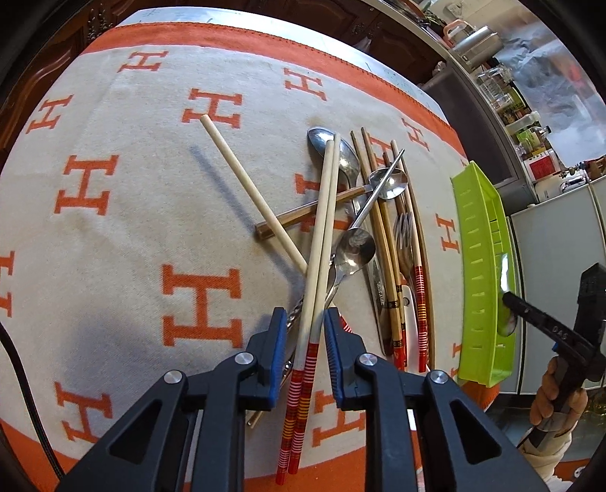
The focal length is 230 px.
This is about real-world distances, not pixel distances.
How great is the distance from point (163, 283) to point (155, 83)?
0.558ft

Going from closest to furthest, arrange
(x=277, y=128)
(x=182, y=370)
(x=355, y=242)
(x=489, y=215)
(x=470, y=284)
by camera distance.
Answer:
(x=182, y=370), (x=355, y=242), (x=277, y=128), (x=470, y=284), (x=489, y=215)

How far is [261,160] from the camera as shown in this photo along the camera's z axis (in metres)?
0.15

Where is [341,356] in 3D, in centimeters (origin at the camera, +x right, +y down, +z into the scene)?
(1.5, 3.7, 8.1)

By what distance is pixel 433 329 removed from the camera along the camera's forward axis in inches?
7.26

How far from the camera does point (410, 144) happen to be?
9.89 inches

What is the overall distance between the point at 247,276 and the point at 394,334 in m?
0.12

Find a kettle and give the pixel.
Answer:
[477,38]

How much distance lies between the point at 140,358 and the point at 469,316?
30.9 cm

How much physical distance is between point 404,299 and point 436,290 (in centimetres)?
5.8

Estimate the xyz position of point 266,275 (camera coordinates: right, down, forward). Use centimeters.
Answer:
(-2.1, 1.1, 13.7)

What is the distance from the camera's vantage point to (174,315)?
110 millimetres

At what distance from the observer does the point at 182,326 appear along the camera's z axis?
11.0 cm

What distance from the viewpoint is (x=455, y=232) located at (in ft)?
0.81

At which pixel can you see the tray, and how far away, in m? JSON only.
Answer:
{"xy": [475, 265], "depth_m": 0.224}

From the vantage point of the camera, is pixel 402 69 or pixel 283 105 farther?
pixel 402 69

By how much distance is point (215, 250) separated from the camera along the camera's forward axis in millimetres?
127

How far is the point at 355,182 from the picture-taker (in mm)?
173

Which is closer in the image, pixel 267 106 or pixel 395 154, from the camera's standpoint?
pixel 267 106

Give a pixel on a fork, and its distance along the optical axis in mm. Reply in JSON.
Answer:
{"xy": [404, 243], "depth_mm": 186}
